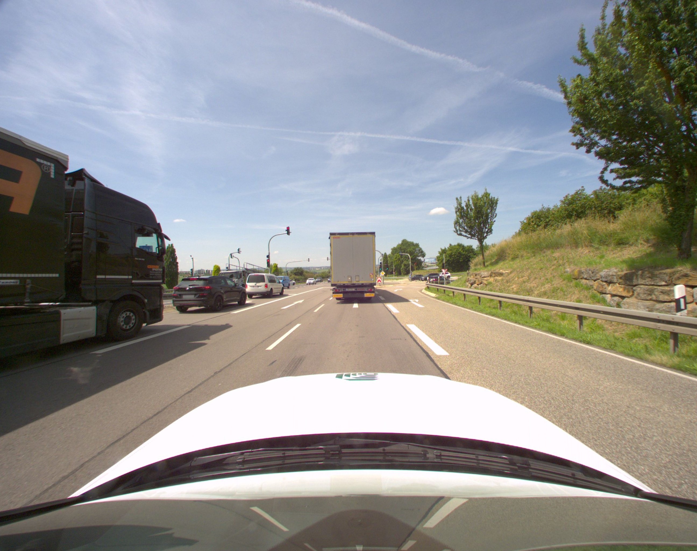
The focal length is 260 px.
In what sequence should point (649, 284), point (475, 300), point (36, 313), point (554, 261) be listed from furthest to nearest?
point (475, 300) → point (554, 261) → point (649, 284) → point (36, 313)

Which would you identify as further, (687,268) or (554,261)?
(554,261)

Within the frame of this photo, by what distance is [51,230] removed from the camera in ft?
16.3

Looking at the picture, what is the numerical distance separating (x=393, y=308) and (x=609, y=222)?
1137 cm

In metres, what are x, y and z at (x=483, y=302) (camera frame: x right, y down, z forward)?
(6.98, 1.52, 14.04)

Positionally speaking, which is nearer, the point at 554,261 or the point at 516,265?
the point at 554,261

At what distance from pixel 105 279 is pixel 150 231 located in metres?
1.68

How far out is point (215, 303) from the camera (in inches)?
464

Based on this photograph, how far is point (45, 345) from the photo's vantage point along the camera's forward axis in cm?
485

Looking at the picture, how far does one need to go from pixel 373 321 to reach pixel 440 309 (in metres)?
4.33

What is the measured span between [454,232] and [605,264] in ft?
35.8

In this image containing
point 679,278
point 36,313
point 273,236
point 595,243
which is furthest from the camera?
point 273,236

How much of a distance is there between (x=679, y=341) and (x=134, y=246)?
514 inches

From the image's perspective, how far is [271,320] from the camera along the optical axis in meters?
9.34

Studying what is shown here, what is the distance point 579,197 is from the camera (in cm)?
1423

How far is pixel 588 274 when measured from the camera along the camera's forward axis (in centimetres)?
945

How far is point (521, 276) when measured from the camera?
14.0 meters

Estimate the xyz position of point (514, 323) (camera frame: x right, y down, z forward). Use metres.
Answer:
(5.03, 1.54, 8.17)

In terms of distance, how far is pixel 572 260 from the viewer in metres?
11.8

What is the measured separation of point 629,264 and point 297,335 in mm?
9932

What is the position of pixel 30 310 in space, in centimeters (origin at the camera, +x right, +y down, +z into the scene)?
(-625, 71, 505)

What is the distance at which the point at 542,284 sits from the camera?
11654mm

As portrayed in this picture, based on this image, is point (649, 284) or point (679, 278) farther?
point (649, 284)
